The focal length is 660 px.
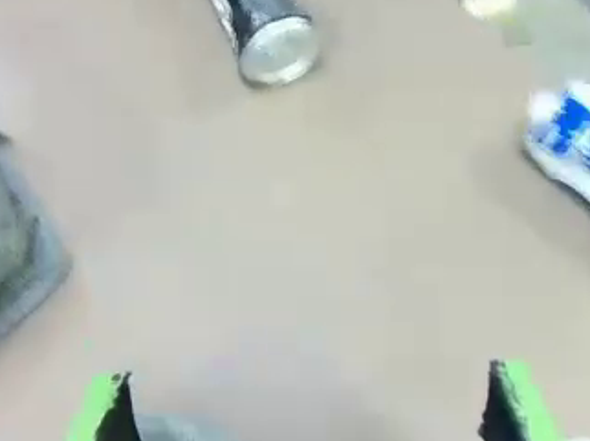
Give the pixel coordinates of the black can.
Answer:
[246, 19]

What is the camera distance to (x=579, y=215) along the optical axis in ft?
1.259

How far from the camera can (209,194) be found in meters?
0.372

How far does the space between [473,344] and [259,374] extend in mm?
118

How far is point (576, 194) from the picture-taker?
0.389 metres

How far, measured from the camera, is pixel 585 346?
1.162 feet

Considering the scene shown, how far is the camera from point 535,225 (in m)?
0.379

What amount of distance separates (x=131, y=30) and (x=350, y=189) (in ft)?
0.583

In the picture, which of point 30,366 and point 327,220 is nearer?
point 30,366

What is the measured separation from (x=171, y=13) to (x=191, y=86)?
6.0 cm

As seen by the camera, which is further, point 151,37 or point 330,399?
point 151,37

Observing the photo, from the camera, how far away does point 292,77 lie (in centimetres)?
39.9

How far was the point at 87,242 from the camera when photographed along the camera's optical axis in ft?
1.169

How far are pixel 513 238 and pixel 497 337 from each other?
0.061 meters

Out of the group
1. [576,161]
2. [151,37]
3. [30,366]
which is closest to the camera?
[30,366]

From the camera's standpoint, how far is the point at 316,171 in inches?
15.02

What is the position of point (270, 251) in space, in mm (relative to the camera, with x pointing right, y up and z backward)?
(-14, -17, -362)

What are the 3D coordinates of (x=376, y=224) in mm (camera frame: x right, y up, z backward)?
(46, -2, -372)
